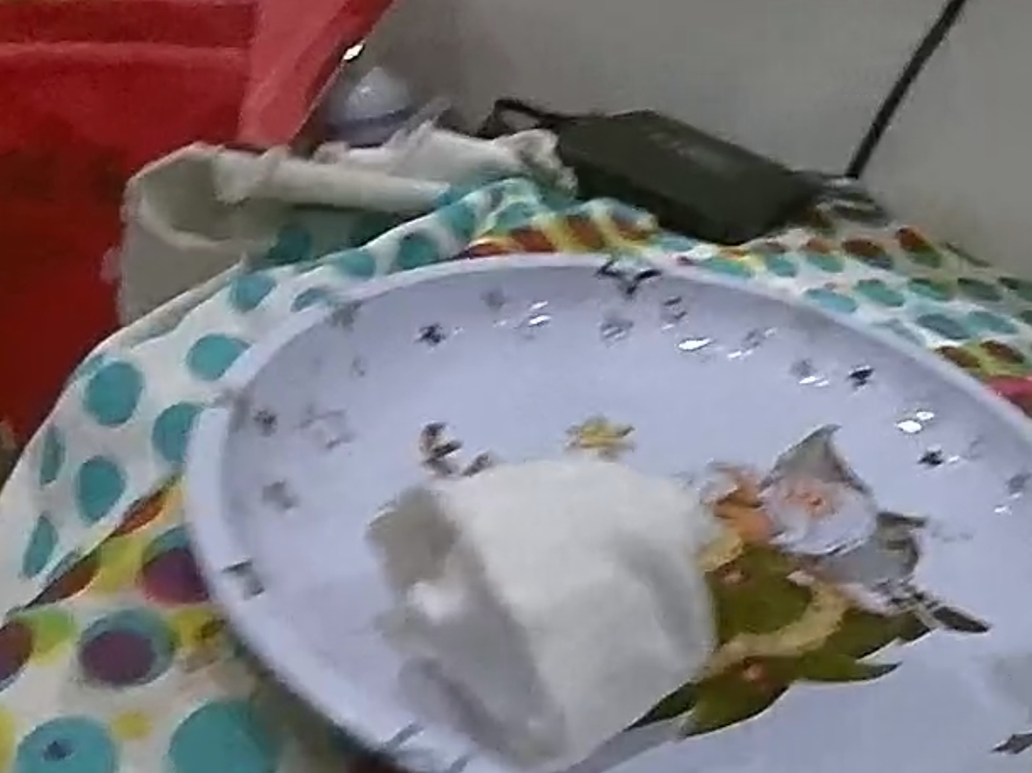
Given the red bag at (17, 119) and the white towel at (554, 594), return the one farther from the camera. red bag
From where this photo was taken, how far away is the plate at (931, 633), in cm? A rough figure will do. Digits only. 27
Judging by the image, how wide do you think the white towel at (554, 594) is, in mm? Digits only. 66
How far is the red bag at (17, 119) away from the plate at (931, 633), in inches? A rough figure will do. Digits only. 15
